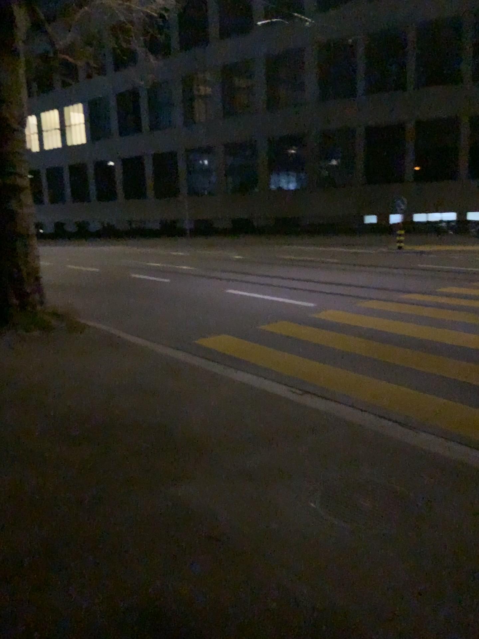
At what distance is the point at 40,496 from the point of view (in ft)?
10.2

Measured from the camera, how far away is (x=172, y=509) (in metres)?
2.95

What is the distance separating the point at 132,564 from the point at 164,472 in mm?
952

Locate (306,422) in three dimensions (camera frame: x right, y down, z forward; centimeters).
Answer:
(56, 89, 434)

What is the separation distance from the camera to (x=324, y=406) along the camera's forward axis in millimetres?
4707

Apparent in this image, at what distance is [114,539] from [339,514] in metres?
1.18

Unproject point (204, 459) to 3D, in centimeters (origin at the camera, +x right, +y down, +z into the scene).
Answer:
(-23, 99, 361)

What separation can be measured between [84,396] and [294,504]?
262cm

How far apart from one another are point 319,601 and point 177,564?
0.67 meters

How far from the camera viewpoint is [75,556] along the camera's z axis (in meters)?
2.56

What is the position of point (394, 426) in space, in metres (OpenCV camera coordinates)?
(1.22, 0.90, 4.20)

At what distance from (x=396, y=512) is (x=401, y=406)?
178 centimetres

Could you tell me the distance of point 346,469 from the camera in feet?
11.3

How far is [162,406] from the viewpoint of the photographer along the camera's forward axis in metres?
4.72

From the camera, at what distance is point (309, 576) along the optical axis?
2.36 meters

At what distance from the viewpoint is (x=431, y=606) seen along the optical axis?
85.0 inches

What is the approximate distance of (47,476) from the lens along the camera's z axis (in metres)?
3.37
